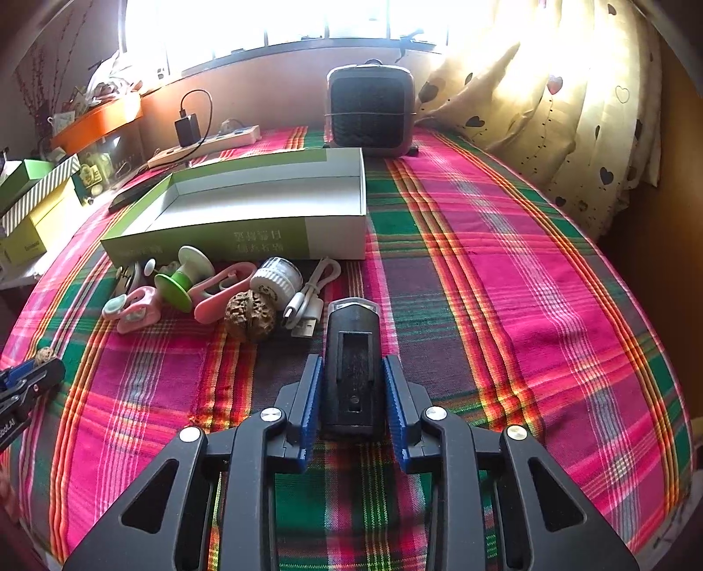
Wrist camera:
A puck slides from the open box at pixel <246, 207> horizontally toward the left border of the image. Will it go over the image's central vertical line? no
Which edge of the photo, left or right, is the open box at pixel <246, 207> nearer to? left
